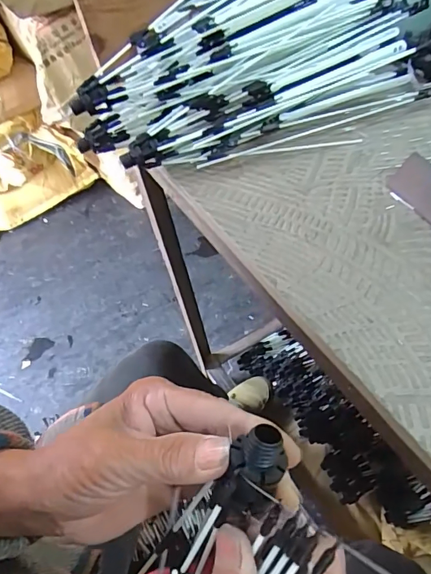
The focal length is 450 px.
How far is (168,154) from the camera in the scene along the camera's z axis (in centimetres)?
43.9

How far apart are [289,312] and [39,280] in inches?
55.39

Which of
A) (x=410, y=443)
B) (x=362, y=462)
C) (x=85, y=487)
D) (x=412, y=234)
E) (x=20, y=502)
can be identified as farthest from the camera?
(x=362, y=462)

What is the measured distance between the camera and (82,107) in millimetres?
440

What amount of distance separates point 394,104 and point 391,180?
0.377 feet

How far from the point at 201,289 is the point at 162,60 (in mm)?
1029

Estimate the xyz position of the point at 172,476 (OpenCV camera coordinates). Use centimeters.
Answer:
(-1.7, 7.8, 17.7)

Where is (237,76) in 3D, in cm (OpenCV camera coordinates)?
(2.3, -19.1, 43.7)

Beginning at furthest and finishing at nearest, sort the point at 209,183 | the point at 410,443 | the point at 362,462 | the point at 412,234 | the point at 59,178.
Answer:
the point at 59,178 → the point at 362,462 → the point at 209,183 → the point at 412,234 → the point at 410,443

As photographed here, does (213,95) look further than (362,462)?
No

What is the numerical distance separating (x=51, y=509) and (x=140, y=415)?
0.06 m

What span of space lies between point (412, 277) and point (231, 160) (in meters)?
0.21

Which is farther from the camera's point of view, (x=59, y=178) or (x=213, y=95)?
(x=59, y=178)

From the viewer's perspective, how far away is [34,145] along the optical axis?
166.5 cm

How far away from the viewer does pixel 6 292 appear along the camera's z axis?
5.119 ft

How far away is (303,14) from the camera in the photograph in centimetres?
44.4

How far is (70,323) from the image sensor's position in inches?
55.95

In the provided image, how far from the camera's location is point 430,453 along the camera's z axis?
9.92 inches

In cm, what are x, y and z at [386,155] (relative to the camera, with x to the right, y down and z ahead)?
(16.7, -12.4, 43.7)

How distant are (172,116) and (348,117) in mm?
177

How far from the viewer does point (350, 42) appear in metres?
0.45

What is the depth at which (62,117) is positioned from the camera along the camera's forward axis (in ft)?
4.79

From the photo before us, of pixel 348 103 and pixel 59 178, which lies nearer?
pixel 348 103
